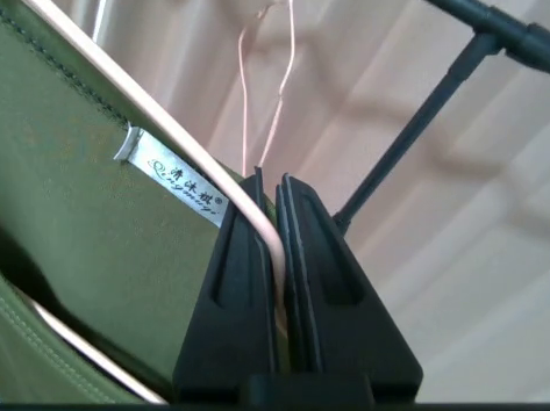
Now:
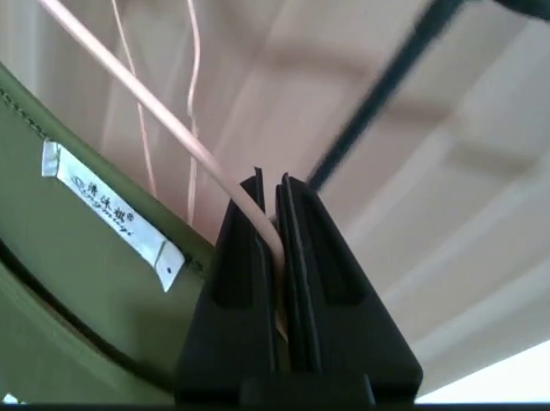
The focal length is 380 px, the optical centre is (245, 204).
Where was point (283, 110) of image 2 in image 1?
[352, 155]
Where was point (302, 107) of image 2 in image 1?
[369, 154]
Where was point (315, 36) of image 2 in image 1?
[385, 95]
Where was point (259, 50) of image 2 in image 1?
[338, 102]
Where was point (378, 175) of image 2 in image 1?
[436, 231]
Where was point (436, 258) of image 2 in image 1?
[490, 326]
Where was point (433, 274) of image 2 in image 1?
[487, 345]
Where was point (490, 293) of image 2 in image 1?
out of view
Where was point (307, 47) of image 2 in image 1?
[378, 103]
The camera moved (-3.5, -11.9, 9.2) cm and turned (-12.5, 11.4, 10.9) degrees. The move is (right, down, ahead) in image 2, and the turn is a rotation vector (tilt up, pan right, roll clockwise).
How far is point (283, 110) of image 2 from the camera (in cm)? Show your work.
Same point in image 1: (352, 155)
Lens distortion: small
Without the rotation = (352, 155) rotated by (12.5, -11.4, -10.9) degrees = (258, 57)
Disparity in y = 57 - 110 = -53 px
Pixels from centre = 57 - 204 = -147 px
Depth = (focal length × move down - pixels from centre × move ahead) / disparity = (380 × (-11.9) - (-147) × 9.2) / (-53) = (-4522 - (-1352.4)) / (-53) = -3169.6 / (-53) = 59.8 cm
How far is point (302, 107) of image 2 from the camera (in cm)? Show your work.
Same point in image 1: (369, 154)
Lens distortion: small
Without the rotation = (369, 154) rotated by (12.5, -11.4, -10.9) degrees = (275, 54)
Disparity in y = 54 - 107 = -53 px
Pixels from centre = 54 - 204 = -150 px
Depth = (focal length × move down - pixels from centre × move ahead) / disparity = (380 × (-11.9) - (-150) × 9.2) / (-53) = (-4522 - (-1380)) / (-53) = -3142 / (-53) = 59.3 cm
